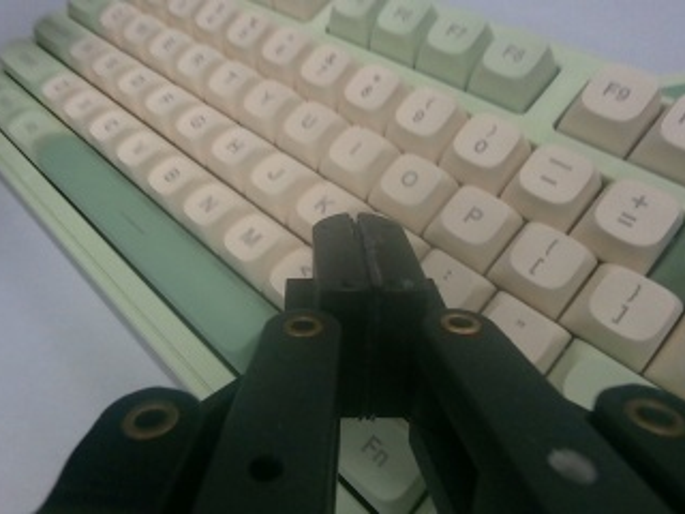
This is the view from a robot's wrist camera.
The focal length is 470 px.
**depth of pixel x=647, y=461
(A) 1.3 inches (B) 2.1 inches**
(B)

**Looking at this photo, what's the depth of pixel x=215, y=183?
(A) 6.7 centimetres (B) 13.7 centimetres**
(B)

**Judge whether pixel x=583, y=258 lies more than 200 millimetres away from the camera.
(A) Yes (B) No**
(B)

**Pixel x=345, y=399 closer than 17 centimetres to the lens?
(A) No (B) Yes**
(B)

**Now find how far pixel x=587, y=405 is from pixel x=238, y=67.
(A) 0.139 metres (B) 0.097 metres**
(A)

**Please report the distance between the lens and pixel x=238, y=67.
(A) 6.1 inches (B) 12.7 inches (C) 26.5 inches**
(A)

